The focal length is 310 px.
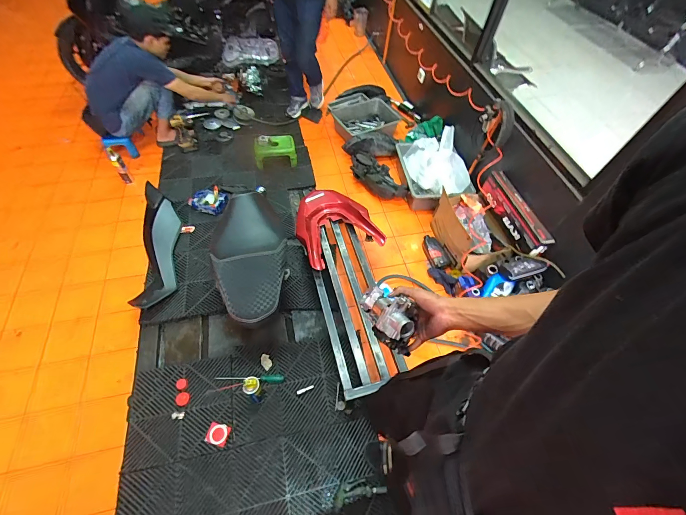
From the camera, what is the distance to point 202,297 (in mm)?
1612

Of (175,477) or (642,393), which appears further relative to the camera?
(175,477)

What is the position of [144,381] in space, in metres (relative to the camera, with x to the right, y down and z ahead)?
(-0.894, 0.558, 1.408)

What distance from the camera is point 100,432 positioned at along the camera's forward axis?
1.293m

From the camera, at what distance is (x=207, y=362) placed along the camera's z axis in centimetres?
143.4

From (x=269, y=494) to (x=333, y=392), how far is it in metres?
0.442

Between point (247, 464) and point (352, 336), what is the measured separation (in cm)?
65.7

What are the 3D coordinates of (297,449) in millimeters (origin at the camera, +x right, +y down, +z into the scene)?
(-189, 794, 1289)

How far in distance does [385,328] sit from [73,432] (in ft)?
4.864

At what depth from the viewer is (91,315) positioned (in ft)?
4.902

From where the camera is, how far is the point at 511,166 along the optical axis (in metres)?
1.701

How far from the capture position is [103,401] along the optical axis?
4.458 feet

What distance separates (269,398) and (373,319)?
3.047 ft

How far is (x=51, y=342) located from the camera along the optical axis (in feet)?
4.700

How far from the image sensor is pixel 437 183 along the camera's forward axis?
6.769 feet

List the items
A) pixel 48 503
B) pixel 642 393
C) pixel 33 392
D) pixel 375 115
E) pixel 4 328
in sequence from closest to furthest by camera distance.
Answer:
1. pixel 642 393
2. pixel 48 503
3. pixel 33 392
4. pixel 4 328
5. pixel 375 115

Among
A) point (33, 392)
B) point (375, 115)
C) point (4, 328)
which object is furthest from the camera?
point (375, 115)

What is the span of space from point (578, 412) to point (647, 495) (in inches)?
2.08

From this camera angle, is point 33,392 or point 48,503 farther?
point 33,392

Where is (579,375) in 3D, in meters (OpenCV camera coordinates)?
(0.158, 0.079, 0.209)

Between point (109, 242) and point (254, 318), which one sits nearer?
point (254, 318)

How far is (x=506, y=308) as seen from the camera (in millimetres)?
528

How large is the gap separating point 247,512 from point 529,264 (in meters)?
1.611
